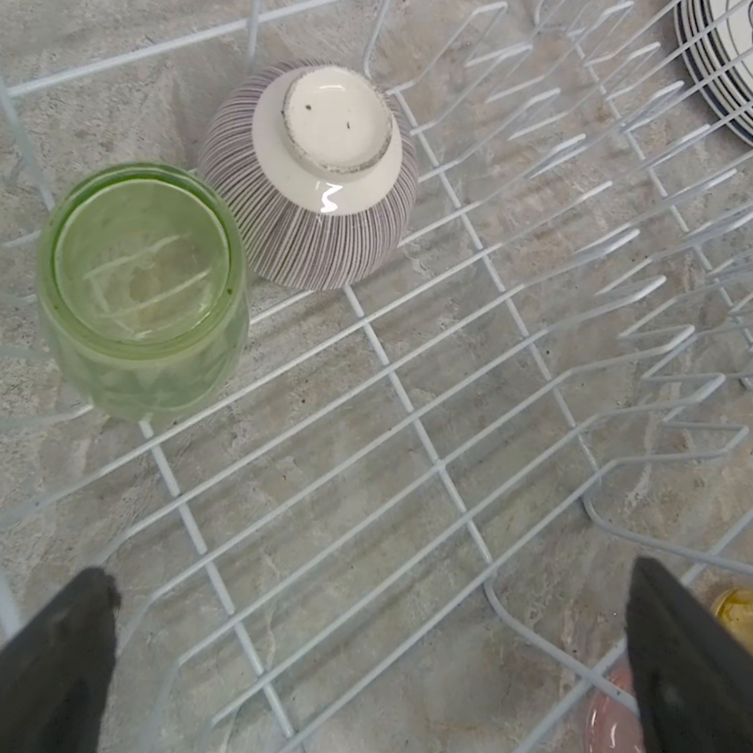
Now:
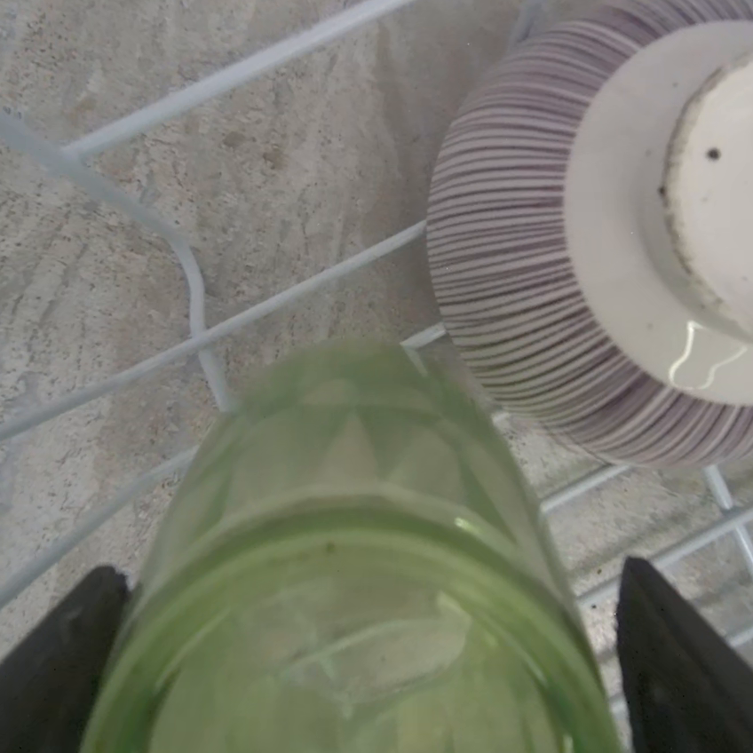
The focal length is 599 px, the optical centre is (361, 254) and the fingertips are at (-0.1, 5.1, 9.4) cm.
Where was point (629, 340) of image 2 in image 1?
[281, 185]
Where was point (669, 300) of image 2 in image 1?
[294, 164]
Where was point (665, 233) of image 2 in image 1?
[288, 132]
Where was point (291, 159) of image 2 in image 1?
[118, 147]
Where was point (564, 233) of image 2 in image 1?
[252, 142]
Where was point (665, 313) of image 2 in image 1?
[294, 170]
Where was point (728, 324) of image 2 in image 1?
[318, 170]
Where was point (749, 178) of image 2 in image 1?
[323, 118]
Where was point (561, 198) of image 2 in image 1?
[251, 128]
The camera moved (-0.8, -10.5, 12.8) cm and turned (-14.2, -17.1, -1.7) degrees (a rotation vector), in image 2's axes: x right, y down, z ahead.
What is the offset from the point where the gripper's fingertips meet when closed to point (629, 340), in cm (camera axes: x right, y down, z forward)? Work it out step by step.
In image 1: (281, 185)
Lens distortion: small
With the camera's turn undone = (281, 185) rotated by (14.2, 17.1, 1.7) degrees = (467, 25)
Shift in y = 25 - 340 = -315 px
Pixels from centre = 25 - 254 = -229 px
Depth = (focal length * move down - pixels from centre * move ahead) / shift = (599 * (-10.5) - (-229) * 12.8) / (-315) = (-6289.5 - (-2931.2)) / (-315) = -3358.3 / (-315) = 10.7 cm
Right of the camera = (x - centre x) * depth / focal length = (629 - 361) * 10.7 / 599 = 4.8 cm
Down from the camera = (y - centre y) * depth / focal length = (340 - 254) * 10.7 / 599 = 1.5 cm
Offset = (right, down, depth) - fingertips = (4.8, 1.5, 10.7) - (-0.1, 5.1, 9.4) = (4.9, -3.6, 1.3) cm
Would closing now pinch that exact spot? no
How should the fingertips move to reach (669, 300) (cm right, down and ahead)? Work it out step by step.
In image 1: (294, 164)
Lens distortion: small
With the camera's turn undone = (294, 164) rotated by (14.2, 17.1, 1.7) degrees = (482, 0)
Shift in y = 0 - 300 = -300 px
Pixels from centre = 0 - 254 = -254 px
Depth = (focal length * move down - pixels from centre * move ahead) / shift = (599 * (-10.5) - (-254) * 12.8) / (-300) = (-6289.5 - (-3251.2)) / (-300) = -3038.3 / (-300) = 10.1 cm
Right of the camera = (x - centre x) * depth / focal length = (669 - 361) * 10.1 / 599 = 5.2 cm
Down from the camera = (y - centre y) * depth / focal length = (300 - 254) * 10.1 / 599 = 0.8 cm
Offset = (right, down, depth) - fingertips = (5.2, 0.8, 10.1) - (-0.1, 5.1, 9.4) = (5.3, -4.3, 0.7) cm
Would closing now pinch that exact spot? no
